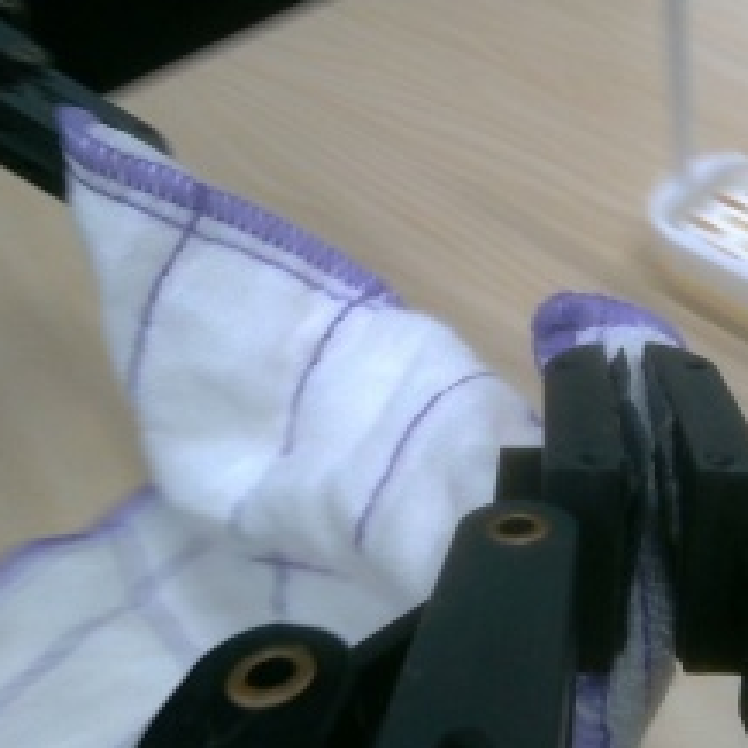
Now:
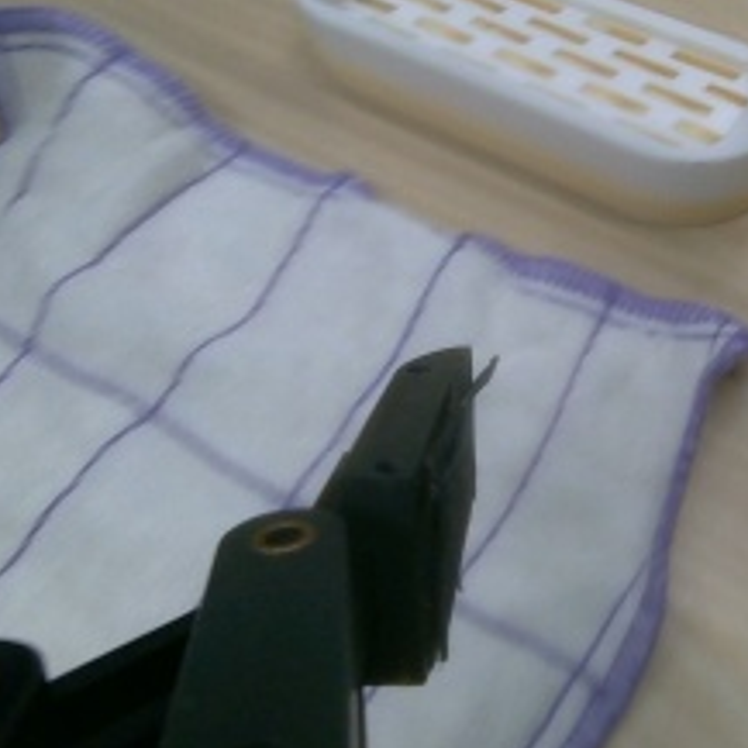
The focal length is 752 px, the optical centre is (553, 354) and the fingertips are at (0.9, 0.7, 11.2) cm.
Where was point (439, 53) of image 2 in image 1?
out of view
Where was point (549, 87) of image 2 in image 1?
out of view
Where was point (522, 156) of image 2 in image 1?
out of view
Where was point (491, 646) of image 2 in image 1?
out of view
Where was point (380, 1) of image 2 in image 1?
[712, 225]
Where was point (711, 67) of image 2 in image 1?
out of view
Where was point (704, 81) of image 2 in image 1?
out of view
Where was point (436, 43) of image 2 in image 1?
out of view
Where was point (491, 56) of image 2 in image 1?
out of view
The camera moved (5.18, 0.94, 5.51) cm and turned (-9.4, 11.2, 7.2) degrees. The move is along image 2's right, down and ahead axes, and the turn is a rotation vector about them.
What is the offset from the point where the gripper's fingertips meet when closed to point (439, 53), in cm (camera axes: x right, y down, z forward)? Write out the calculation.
In image 1: out of view, so can't triangulate
Depth ≈ 21.5 cm
Right of the camera = (x − centre x) × depth / focal length = (439 − 553) × 21.5 / 752 = -3.3 cm
Down from the camera = (y − centre y) × depth / focal length = (53 − 354) × 21.5 / 752 = -8.6 cm
Offset = (right, down, depth) − fingertips = (-3.3, -8.6, 21.5) − (0.9, 0.7, 11.2) = (-4.2, -9.3, 10.3) cm
Is that point where the fingertips would close? no
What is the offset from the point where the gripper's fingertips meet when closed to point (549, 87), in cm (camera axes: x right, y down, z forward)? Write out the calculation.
In image 1: out of view, so can't triangulate
Depth ≈ 22.2 cm
Right of the camera = (x − centre x) × depth / focal length = (549 − 553) × 22.2 / 752 = -0.1 cm
Down from the camera = (y − centre y) × depth / focal length = (87 − 354) × 22.2 / 752 = -7.9 cm
Offset = (right, down, depth) − fingertips = (-0.1, -7.9, 22.2) − (0.9, 0.7, 11.2) = (-1.0, -8.6, 11.0) cm
Is that point where the fingertips would close? no
